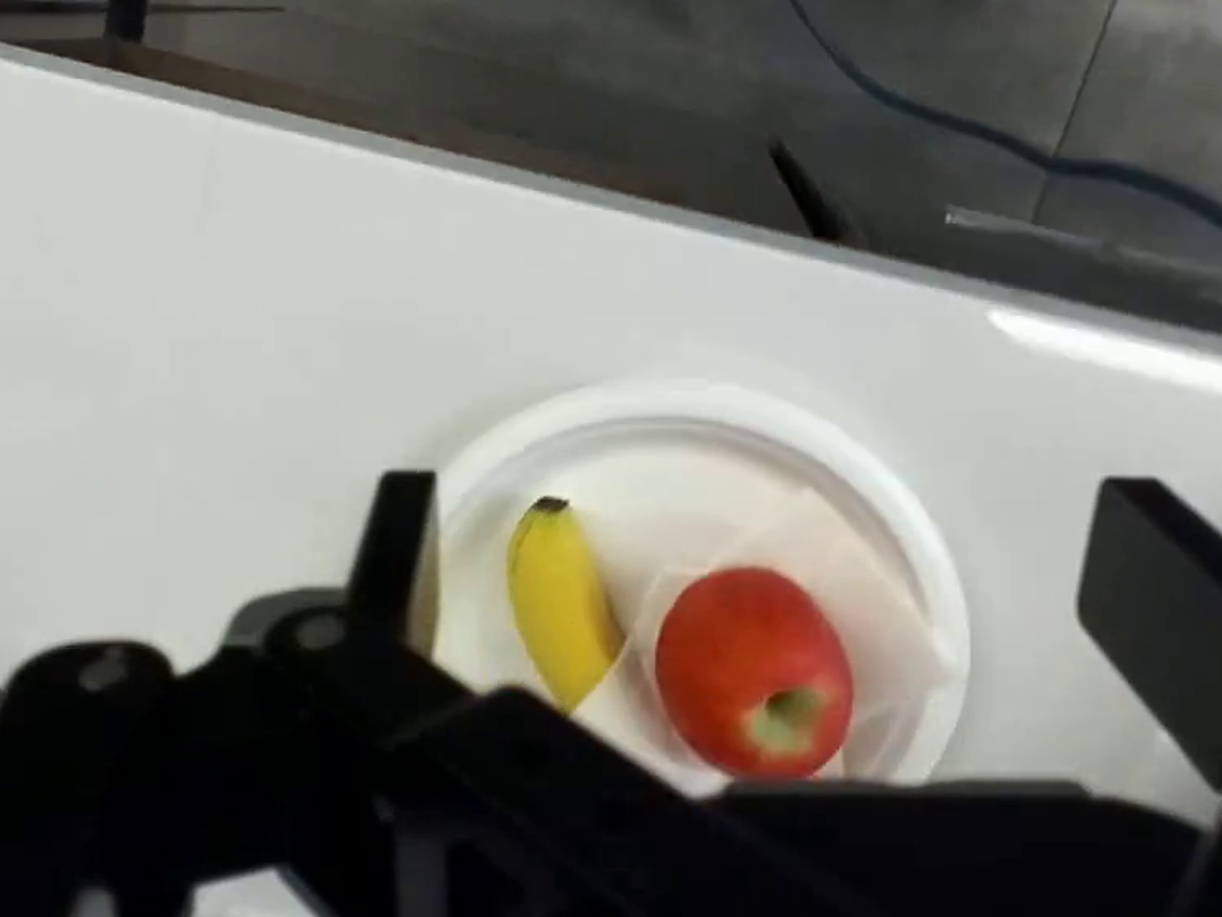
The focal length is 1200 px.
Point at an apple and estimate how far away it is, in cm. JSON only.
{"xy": [744, 664], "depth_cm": 41.0}
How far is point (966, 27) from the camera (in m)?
1.194
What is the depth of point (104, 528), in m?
0.497
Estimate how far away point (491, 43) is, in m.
1.259
